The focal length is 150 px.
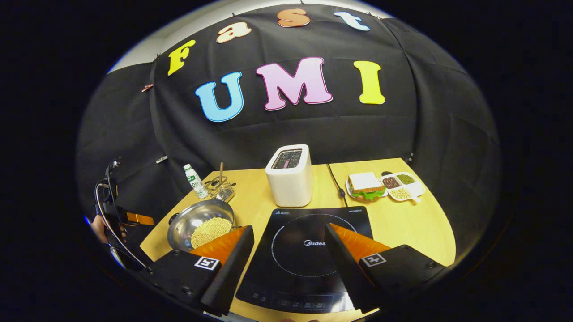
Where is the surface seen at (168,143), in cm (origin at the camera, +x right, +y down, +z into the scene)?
(-91.7, -18.2, 81.3)

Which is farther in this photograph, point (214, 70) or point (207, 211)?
point (214, 70)

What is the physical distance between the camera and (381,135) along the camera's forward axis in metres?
0.720

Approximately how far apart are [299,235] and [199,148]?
0.901 m

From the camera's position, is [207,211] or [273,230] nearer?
[273,230]

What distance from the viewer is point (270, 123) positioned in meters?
0.767

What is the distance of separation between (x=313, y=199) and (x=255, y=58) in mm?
862

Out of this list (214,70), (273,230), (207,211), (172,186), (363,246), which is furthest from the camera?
(172,186)

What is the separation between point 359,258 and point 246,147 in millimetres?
859

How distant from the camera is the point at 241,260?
0.299ft

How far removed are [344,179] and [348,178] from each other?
0.039 metres

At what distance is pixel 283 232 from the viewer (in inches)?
13.05

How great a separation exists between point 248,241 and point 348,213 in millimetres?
293

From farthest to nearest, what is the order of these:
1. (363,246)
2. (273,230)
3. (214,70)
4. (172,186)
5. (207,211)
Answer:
1. (172,186)
2. (214,70)
3. (207,211)
4. (273,230)
5. (363,246)

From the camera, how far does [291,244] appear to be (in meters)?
0.286

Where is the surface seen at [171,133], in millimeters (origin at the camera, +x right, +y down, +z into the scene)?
(-858, -265, 781)

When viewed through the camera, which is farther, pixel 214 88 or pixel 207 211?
pixel 214 88

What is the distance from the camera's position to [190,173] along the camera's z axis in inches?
21.39

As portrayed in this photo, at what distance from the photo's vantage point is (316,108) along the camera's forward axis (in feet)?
2.305

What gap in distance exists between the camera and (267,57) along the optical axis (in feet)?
1.858

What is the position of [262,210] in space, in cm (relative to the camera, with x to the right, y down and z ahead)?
(-9.0, 19.2, 49.9)

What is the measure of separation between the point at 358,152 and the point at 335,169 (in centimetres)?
26.5

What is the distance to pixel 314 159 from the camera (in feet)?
2.776
